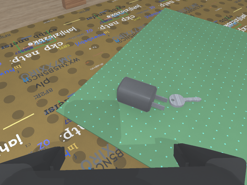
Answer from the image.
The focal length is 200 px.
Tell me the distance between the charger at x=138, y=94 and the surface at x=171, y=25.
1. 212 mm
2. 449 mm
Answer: 1.
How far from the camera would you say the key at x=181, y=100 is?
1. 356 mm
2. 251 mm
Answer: 2.
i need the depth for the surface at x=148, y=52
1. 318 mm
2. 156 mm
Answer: 1.
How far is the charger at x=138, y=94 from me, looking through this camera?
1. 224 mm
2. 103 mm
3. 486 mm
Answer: 1.
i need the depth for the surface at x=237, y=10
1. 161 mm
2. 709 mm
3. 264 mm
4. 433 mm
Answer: 4.
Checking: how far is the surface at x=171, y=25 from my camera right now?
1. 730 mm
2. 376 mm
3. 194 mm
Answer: 2.
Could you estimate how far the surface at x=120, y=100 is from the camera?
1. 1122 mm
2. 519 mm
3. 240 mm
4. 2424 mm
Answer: 3.
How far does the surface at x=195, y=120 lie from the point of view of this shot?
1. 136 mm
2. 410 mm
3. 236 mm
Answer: 3.
